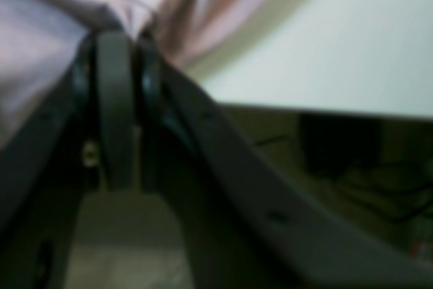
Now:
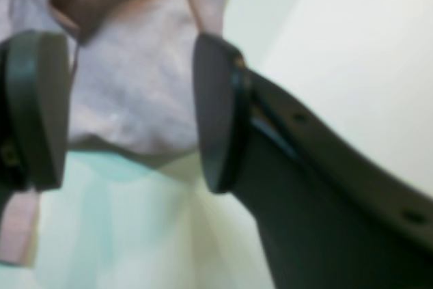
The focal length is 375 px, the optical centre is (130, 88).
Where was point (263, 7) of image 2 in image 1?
out of view
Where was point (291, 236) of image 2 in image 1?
on the gripper
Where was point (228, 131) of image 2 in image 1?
on the gripper
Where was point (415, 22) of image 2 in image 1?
out of view
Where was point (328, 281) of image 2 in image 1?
on the gripper
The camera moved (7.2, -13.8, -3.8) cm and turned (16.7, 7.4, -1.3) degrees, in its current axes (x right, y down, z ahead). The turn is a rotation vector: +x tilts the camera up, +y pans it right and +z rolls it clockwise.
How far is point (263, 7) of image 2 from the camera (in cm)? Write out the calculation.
Same point in image 1: out of view, so can't triangulate
Depth by eye ≈ 20.5 cm
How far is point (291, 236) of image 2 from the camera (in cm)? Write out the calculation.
Same point in image 1: it moves with the camera, so can't triangulate
Depth by eye ≈ 7.4 cm
